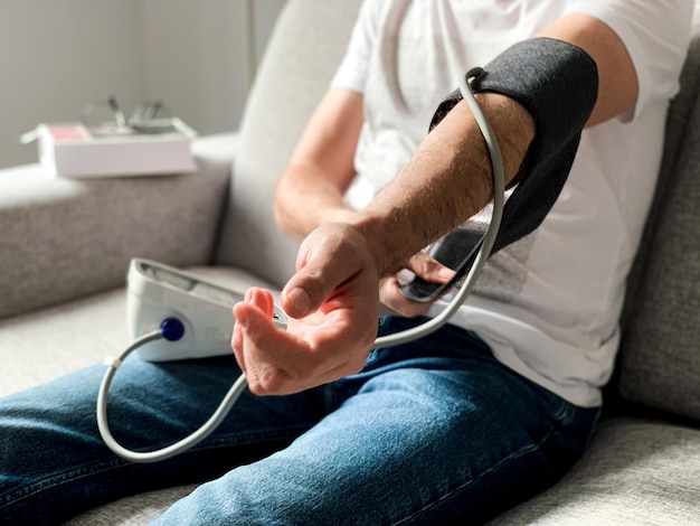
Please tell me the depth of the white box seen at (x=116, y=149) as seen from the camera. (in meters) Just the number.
1.75
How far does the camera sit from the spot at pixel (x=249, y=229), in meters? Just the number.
1.82
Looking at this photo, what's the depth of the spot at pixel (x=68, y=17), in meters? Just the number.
2.54
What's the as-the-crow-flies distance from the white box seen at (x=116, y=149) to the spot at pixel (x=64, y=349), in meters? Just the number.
0.33
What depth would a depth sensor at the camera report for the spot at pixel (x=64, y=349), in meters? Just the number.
1.54
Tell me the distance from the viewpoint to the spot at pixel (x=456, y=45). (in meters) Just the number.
1.38
